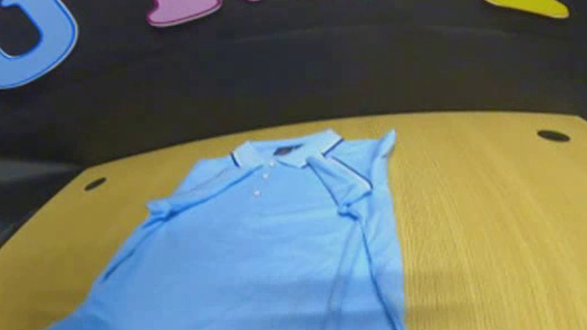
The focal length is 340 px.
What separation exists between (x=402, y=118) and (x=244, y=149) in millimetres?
301

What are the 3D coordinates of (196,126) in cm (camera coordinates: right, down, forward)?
(-20.3, -10.6, 71.6)

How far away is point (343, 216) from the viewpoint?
1.180 ft

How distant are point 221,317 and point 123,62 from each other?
23.56 inches

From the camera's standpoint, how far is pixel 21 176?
0.668m

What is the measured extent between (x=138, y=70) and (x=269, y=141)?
0.319 metres

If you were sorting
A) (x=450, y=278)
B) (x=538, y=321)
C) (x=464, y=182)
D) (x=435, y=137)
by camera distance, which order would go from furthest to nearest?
(x=435, y=137) > (x=464, y=182) > (x=450, y=278) > (x=538, y=321)

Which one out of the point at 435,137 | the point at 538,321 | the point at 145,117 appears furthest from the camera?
the point at 145,117

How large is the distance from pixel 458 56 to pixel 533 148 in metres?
0.232

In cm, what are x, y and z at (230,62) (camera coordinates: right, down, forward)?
(-11.0, -23.3, 60.7)

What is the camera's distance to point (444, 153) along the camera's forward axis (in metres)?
0.467

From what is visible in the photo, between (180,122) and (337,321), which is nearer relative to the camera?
(337,321)

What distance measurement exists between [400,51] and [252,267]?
50.3cm

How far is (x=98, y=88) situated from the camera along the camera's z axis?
61.9 centimetres

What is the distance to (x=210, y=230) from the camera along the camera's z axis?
0.386 m

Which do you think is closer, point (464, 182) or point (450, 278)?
point (450, 278)

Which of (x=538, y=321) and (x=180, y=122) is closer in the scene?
(x=538, y=321)

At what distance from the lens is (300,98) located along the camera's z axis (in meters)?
0.667

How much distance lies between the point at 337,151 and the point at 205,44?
331mm

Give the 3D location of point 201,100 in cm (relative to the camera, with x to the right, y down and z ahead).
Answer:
(-18.1, -16.2, 67.0)

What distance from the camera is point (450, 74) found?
577 millimetres

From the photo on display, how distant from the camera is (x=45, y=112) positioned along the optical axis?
585 millimetres

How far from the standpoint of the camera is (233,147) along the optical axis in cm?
64.1
